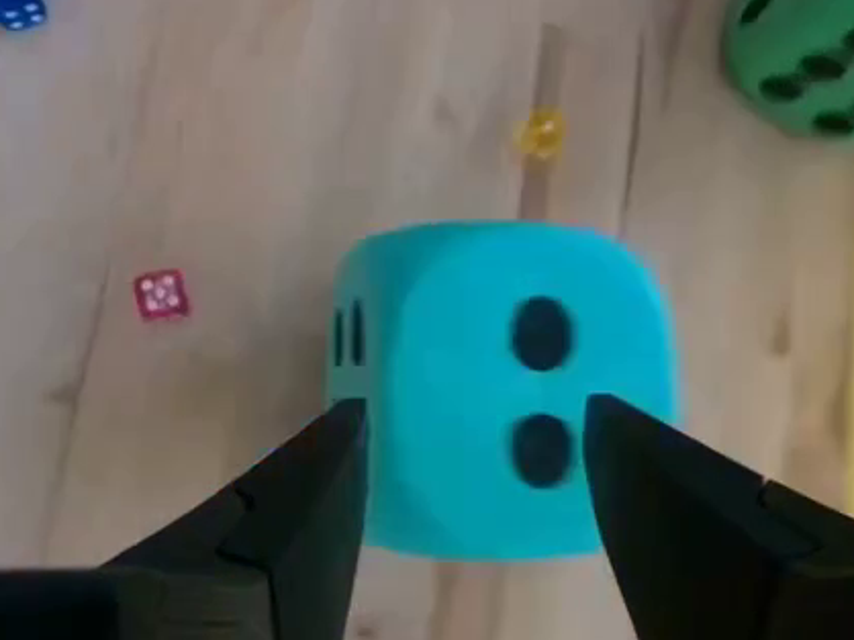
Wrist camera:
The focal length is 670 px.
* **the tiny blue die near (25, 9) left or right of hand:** left
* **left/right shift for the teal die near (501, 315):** right: 0.007 m
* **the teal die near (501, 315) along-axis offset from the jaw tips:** 0.054 m
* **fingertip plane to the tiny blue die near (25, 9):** 0.119 m
